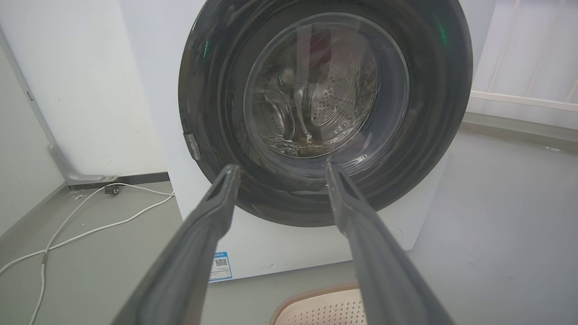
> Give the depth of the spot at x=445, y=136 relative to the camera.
About 40.8 centimetres.
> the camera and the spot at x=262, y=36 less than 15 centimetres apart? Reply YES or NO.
NO
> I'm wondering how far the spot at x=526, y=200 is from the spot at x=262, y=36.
approx 113.0 centimetres
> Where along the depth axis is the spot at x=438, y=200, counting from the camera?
84.0 centimetres.
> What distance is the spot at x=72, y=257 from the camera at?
I'd say 70.4 centimetres.
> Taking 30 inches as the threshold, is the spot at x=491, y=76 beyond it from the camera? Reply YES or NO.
YES
